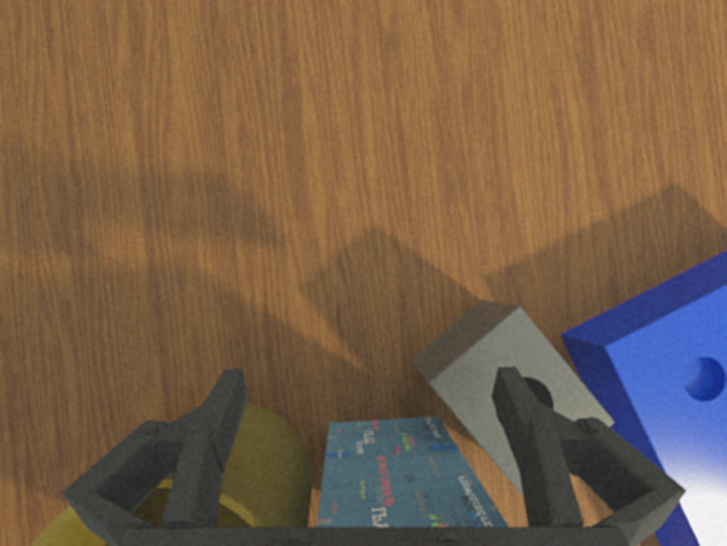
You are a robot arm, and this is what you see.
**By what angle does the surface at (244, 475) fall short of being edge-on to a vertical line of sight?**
2°.

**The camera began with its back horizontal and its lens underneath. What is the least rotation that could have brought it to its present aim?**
2°.

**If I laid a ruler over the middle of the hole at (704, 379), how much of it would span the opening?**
22 mm.

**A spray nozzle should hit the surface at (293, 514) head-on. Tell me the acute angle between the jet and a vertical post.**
88°.

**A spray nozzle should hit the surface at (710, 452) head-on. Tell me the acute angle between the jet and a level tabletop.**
90°.

